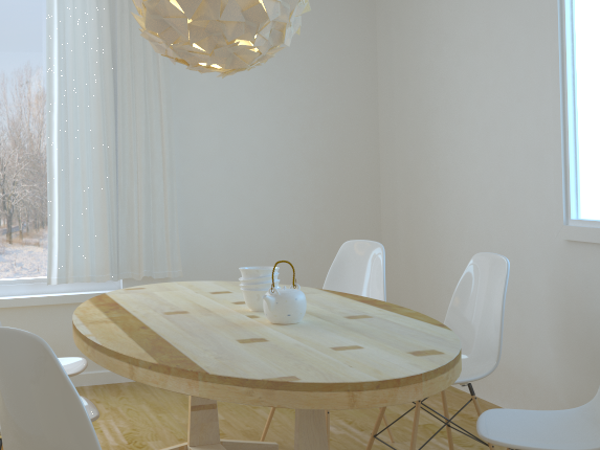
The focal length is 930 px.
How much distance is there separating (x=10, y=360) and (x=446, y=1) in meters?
3.72

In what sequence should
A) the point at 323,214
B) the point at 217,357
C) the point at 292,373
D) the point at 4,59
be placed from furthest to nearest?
the point at 323,214 → the point at 4,59 → the point at 217,357 → the point at 292,373

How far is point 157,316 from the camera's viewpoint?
3.34m

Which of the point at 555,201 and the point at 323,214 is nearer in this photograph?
the point at 555,201

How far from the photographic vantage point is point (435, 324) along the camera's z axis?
122 inches

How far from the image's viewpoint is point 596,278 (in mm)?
4132

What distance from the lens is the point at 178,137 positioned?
5564 millimetres

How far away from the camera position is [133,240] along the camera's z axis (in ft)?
17.7

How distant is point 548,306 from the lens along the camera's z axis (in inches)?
176

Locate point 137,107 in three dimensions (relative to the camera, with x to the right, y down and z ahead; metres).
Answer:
(-0.96, -0.69, 5.39)

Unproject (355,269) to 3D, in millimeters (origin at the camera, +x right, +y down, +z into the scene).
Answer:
(260, 208, 4437)

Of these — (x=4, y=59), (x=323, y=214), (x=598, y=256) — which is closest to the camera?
(x=598, y=256)

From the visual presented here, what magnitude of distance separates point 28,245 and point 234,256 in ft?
4.06

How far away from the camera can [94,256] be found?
5307mm

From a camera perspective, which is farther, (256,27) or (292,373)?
(256,27)

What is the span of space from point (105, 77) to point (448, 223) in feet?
7.02

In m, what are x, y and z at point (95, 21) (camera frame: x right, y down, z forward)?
(-1.19, -1.18, 5.26)

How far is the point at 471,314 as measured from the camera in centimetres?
373

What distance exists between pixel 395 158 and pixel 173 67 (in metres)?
1.50

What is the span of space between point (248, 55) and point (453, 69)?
2247mm

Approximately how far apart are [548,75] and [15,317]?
318 cm

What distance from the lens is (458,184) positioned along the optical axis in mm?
5157
